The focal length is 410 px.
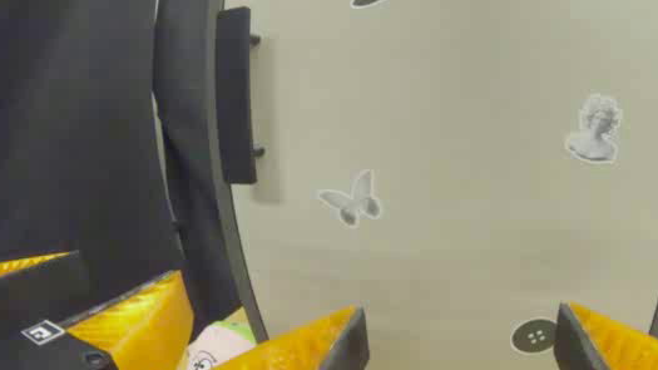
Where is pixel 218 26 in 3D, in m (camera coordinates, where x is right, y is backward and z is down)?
(-0.091, -0.278, -0.130)

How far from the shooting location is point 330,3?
264 mm

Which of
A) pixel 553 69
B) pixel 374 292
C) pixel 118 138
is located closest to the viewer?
pixel 553 69

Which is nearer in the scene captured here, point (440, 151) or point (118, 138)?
point (440, 151)

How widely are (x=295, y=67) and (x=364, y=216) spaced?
13.3 centimetres

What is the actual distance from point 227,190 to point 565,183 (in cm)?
25.9

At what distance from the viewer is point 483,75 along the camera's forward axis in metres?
0.233

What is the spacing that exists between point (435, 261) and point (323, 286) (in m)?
0.098

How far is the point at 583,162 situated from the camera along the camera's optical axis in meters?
0.220

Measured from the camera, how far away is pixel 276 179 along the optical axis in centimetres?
31.4

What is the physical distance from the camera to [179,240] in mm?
1055

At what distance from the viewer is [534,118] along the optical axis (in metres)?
0.227

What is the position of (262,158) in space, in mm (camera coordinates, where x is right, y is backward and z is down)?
(-53, -314, -22)

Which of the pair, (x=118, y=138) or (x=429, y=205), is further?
(x=118, y=138)

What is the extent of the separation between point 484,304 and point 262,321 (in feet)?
0.683

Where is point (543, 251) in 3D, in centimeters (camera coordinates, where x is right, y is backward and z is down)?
(14.5, -24.5, 5.5)

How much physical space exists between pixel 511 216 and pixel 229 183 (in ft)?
0.723

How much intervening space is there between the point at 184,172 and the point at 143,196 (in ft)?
0.446

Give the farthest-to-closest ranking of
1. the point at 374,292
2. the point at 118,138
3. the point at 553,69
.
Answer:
the point at 118,138
the point at 374,292
the point at 553,69

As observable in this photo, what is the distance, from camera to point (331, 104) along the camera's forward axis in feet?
0.922

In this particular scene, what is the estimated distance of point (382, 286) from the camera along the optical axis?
0.992ft

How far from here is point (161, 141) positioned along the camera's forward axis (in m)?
1.003
